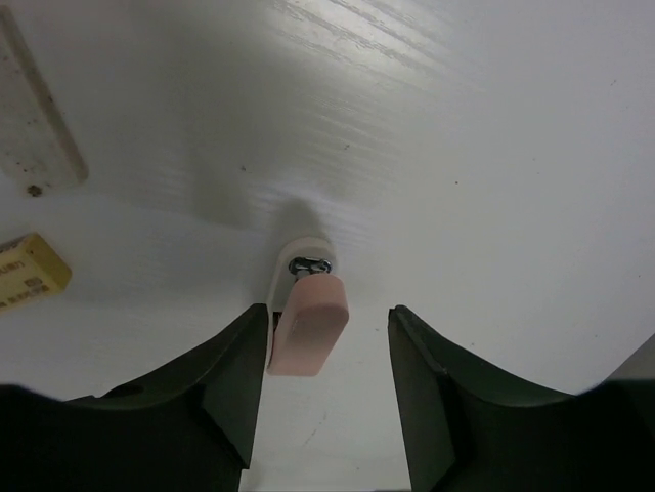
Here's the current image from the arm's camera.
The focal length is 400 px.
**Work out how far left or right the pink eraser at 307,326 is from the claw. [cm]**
0.8 cm left

